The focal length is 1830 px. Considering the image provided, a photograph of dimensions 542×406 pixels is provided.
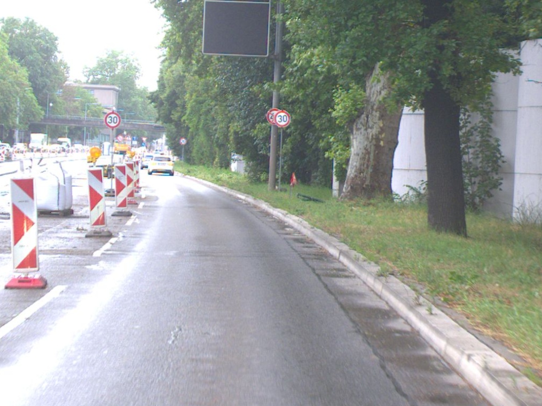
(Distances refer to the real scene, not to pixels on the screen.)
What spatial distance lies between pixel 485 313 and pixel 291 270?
7.59 metres

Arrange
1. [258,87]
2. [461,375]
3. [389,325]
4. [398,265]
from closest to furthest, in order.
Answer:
1. [461,375]
2. [389,325]
3. [398,265]
4. [258,87]

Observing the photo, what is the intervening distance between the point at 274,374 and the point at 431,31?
59.6 feet

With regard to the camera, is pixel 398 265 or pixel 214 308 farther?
pixel 398 265

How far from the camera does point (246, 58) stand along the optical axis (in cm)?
7372

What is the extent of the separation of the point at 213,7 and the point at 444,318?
189 feet

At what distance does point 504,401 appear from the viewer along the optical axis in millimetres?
11199

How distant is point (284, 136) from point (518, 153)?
30.3 m

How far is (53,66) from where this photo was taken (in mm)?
20642

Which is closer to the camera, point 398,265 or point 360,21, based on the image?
point 398,265

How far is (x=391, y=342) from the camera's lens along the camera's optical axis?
580 inches

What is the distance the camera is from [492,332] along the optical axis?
14383mm

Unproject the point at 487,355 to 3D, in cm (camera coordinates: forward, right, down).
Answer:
(1253, 148, 104)

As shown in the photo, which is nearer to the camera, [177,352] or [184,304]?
[177,352]

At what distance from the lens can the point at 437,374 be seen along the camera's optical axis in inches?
501

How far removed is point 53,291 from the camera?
19838 millimetres

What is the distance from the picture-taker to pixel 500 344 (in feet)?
44.2

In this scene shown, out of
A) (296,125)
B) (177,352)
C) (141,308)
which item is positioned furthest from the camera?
(296,125)

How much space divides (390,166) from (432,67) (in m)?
15.3

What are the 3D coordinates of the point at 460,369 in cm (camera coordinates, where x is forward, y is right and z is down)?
(1319, 136, 119)

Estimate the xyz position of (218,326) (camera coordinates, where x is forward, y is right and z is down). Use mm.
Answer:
(15949, -459, 1065)

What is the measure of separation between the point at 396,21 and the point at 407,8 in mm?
293

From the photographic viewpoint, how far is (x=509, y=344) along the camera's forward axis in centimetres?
1349
